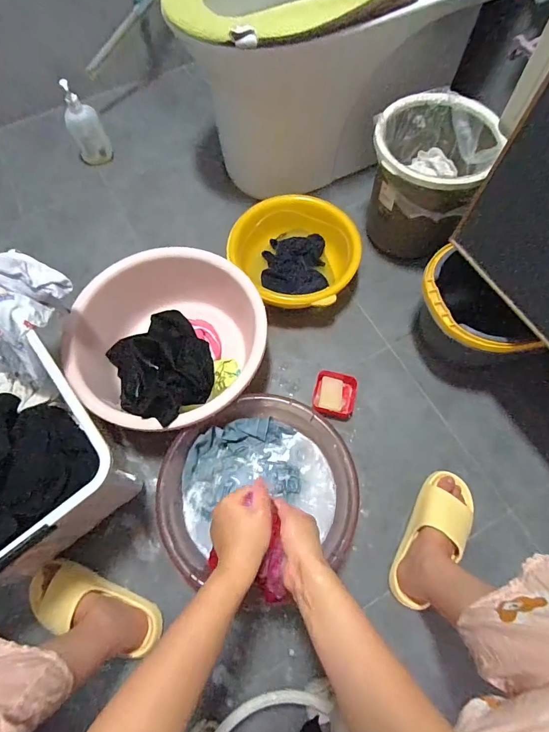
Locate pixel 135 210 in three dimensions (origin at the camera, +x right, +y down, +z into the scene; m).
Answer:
(-0.399, -0.449, 1.104)

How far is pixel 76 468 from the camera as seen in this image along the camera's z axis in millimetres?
729

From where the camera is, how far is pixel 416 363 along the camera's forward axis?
2.880ft

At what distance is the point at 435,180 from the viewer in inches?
28.97

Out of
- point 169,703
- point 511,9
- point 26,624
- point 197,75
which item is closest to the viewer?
point 169,703

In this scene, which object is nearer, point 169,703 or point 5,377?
point 169,703

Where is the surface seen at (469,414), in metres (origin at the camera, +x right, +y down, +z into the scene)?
(0.418, 0.103, 0.821)

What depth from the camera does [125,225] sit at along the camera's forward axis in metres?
1.083

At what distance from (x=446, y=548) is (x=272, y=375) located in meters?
0.465

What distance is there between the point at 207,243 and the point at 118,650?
90.9 centimetres

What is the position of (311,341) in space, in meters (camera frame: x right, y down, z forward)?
(0.085, -0.058, 0.894)

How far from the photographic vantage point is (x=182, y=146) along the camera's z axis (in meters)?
1.115

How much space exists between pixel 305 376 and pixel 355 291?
0.245m

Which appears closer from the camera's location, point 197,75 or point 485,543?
point 485,543

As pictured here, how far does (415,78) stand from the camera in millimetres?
945

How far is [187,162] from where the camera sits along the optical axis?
1106 mm

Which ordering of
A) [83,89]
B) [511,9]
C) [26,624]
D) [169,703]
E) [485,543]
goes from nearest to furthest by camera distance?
1. [169,703]
2. [26,624]
3. [485,543]
4. [511,9]
5. [83,89]

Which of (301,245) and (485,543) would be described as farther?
(301,245)

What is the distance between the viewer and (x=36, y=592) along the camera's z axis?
0.663 metres

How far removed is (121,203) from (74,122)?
21.7 centimetres

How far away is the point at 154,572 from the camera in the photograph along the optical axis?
0.709 m

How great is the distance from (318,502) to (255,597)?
0.667ft

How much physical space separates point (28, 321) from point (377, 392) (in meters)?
0.673
